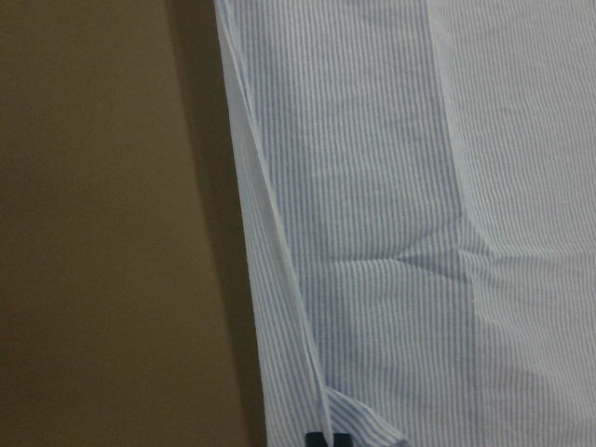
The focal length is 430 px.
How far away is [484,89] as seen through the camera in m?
0.23

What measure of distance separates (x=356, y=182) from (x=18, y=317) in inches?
5.81

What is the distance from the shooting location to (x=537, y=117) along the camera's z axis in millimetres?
231

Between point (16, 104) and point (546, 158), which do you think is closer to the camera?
point (16, 104)

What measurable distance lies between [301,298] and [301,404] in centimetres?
4.2

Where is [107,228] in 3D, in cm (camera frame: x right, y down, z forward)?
(-7.8, 0.1, 17.6)

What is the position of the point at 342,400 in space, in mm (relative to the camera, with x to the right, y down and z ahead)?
(17, 69, 171)

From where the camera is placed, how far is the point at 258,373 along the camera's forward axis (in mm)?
177

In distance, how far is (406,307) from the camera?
0.641ft

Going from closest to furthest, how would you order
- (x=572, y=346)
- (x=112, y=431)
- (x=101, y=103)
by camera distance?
(x=112, y=431), (x=101, y=103), (x=572, y=346)

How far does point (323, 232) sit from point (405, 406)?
3.26 inches

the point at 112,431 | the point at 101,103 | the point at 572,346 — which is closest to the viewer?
the point at 112,431

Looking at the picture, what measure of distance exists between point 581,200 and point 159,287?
0.21m

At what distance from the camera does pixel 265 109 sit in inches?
7.88

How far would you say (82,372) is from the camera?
6.44 inches

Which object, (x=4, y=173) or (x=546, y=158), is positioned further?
(x=546, y=158)

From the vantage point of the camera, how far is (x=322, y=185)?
7.78 inches

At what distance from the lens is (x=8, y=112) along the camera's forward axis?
0.580ft

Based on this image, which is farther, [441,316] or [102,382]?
[441,316]

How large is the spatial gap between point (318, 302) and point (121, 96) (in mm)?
124

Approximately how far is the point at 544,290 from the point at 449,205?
64mm

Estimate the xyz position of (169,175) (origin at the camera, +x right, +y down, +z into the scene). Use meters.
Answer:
(-0.055, -0.022, 0.185)

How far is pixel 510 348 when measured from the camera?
199mm
